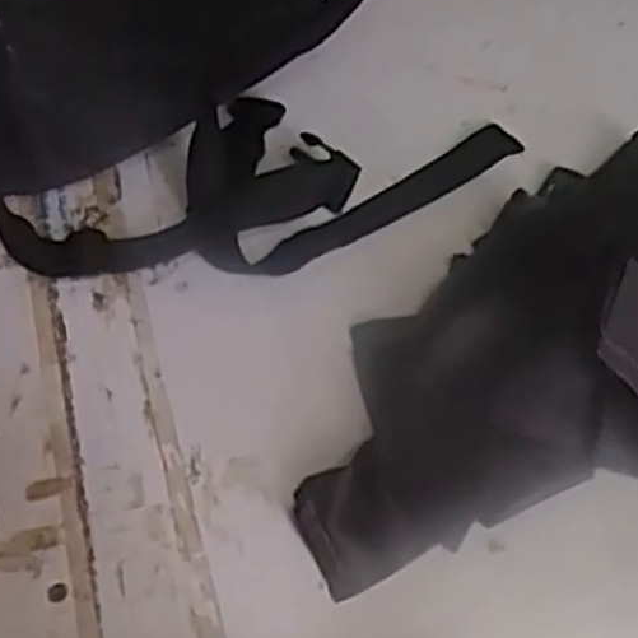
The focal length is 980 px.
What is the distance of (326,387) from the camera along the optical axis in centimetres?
46.8

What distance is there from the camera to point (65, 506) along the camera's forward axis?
0.43 metres

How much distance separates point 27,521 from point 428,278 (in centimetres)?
22.5

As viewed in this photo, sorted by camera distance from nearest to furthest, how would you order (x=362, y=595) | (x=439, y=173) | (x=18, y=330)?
(x=362, y=595), (x=18, y=330), (x=439, y=173)

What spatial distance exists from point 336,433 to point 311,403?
1.9 centimetres

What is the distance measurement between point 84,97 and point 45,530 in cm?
21.7

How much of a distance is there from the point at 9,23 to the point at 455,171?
0.831 ft

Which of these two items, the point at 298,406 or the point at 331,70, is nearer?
the point at 298,406

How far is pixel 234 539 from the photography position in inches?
17.11

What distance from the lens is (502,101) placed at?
584 mm

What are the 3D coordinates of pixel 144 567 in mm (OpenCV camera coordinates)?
(-74, 103, 422)

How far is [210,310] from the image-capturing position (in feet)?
1.61

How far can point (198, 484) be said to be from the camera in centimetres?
44.5

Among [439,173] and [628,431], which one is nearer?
[628,431]

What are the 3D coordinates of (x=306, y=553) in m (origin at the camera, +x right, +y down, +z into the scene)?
(-0.006, 0.099, 0.434)

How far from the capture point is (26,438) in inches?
17.72

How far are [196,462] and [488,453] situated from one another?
12.9cm

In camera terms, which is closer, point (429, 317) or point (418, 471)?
point (418, 471)

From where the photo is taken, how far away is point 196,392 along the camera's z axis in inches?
18.36

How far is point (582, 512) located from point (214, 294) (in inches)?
7.79

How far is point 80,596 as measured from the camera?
41.5cm

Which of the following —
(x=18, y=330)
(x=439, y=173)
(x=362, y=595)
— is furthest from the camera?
(x=439, y=173)

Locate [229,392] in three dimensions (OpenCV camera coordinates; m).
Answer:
(-0.042, 0.034, 0.466)
